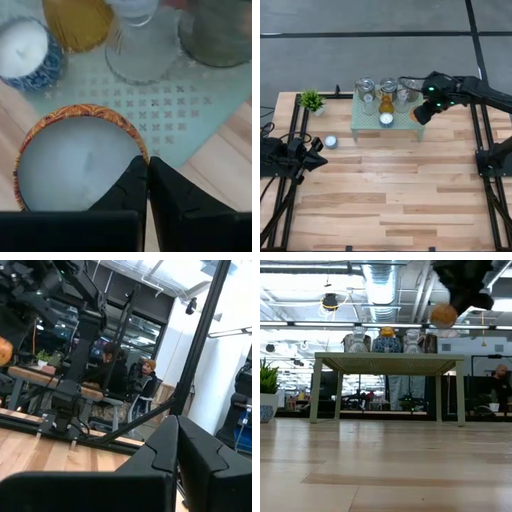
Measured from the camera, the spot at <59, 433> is 0.78 m away.
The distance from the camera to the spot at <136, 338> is 4.74 m.
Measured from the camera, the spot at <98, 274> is 4.62 m away.
